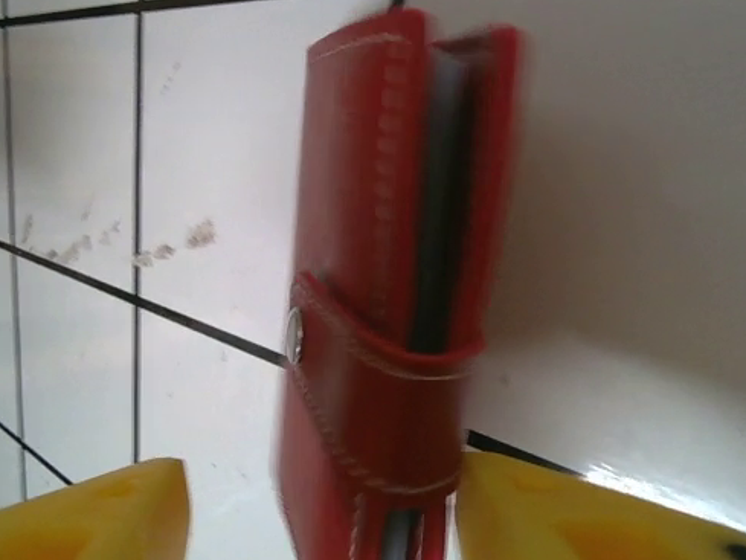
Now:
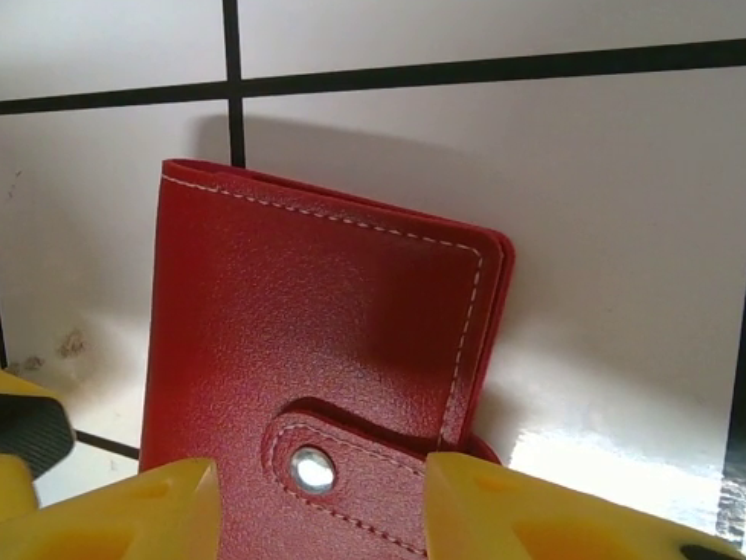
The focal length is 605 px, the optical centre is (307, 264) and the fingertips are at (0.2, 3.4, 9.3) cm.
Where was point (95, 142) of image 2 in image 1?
[255, 31]
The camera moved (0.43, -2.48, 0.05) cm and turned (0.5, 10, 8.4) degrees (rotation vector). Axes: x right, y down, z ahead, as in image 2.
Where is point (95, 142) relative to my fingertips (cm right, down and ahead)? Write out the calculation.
In image 1: (255, 31)
Lens distortion: small
With the camera's turn undone = (255, 31) rotated by (-0.5, -10, -8.4) degrees = (112, 47)
Parallax in y = 47 - 142 = -95 px
Pixels from centre = 47 - 264 = -217 px
Depth = (focal length * move down - pixels from centre * move ahead) / parallax = (605 * (-2.48) - (-217) * 0.05) / (-95) = (-1500.4 - (-10.85)) / (-95) = -1489.55 / (-95) = 15.7 cm
Right of the camera = (x - centre x) * depth / focal length = (95 - 307) * 15.7 / 605 = -5.5 cm
Down from the camera = (y - centre y) * depth / focal length = (142 - 264) * 15.7 / 605 = -3.2 cm
Offset = (right, down, depth) - fingertips = (-5.5, -3.2, 15.7) - (0.2, 3.4, 9.3) = (-5.7, -6.6, 6.4) cm
Would closing now pinch that exact spot? no
